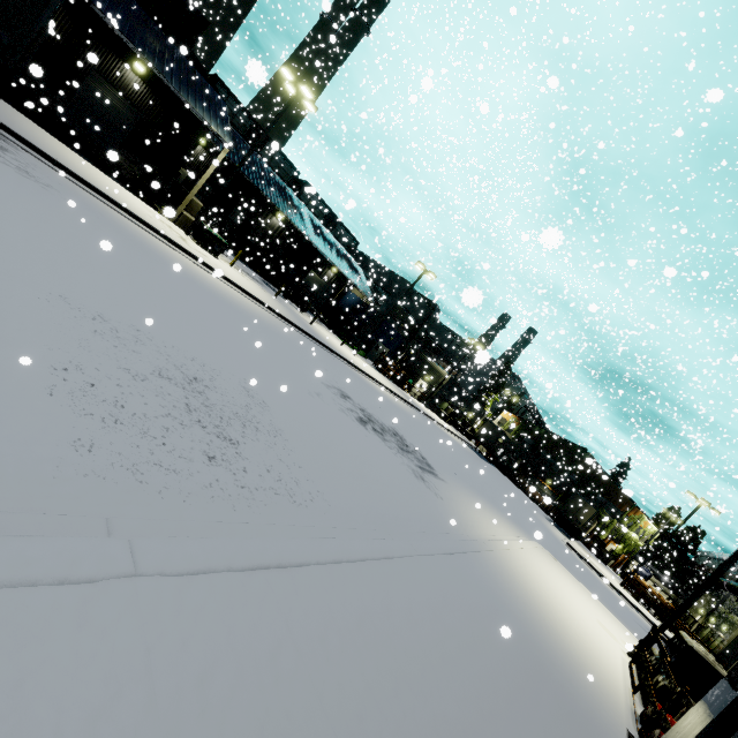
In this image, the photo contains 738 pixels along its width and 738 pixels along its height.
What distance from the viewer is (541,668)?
6363 millimetres

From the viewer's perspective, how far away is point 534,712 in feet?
16.5

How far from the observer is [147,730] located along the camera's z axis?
2020mm

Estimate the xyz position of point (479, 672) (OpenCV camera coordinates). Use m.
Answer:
(1.44, 3.98, 4.83)

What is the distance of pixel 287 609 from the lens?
11.2ft

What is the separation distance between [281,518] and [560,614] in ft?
31.5

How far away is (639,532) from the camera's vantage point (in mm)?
46719

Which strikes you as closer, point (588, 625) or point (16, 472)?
point (16, 472)

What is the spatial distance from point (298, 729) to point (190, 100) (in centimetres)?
2598

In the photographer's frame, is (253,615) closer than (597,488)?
Yes

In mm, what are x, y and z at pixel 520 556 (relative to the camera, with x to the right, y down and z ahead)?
(5249, 6487, 12773)

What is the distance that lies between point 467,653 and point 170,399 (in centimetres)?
554

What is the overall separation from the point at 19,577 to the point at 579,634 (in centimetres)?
1233

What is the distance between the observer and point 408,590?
529 centimetres

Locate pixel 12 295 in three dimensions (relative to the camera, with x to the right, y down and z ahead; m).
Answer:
(-4.73, -0.97, 4.89)

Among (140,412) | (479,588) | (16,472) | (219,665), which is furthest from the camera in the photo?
(479,588)

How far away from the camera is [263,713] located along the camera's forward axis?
2.51 metres

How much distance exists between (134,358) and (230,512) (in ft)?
10.2

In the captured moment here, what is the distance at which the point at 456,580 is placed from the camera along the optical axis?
687 cm

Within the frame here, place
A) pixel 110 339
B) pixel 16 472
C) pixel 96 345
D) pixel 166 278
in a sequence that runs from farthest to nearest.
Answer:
1. pixel 166 278
2. pixel 110 339
3. pixel 96 345
4. pixel 16 472

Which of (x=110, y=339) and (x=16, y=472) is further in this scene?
(x=110, y=339)

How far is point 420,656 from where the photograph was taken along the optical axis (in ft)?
13.9

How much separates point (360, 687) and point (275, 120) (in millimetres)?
23167
